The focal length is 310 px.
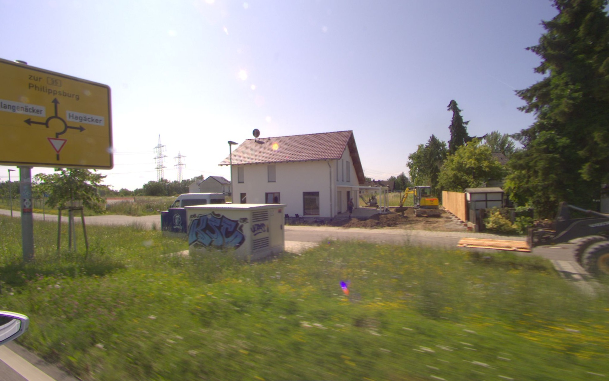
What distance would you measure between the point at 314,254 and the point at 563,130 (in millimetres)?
14460

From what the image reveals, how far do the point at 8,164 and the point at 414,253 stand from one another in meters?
11.8

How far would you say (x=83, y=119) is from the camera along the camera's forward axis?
28.9 feet

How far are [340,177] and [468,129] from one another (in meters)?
22.3

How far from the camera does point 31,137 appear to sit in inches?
287

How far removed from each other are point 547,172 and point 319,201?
54.5 feet

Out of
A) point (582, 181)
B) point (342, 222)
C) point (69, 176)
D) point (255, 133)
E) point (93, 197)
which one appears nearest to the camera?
point (69, 176)

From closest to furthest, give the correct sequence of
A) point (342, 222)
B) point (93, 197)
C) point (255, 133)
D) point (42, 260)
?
point (42, 260)
point (93, 197)
point (342, 222)
point (255, 133)

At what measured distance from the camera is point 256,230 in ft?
36.4

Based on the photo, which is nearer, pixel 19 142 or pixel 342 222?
pixel 19 142

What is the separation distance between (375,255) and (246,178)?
22.3 meters

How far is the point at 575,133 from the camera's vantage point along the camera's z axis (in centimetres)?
1532

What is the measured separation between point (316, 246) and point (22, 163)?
29.5 feet

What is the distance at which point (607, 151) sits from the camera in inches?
541

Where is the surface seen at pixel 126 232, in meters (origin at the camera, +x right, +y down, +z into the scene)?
(-9.34, 1.84, 16.29)

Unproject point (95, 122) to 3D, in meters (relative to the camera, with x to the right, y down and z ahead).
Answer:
(-6.09, -2.07, 9.06)

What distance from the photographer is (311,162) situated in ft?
92.2

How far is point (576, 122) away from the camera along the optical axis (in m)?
15.1

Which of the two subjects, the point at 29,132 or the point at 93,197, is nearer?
the point at 29,132

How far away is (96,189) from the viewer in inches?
422

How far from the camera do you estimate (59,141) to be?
8330mm

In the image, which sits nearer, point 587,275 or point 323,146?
point 587,275

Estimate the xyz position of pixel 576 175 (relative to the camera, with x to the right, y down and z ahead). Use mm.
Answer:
(13338, -991, 15320)
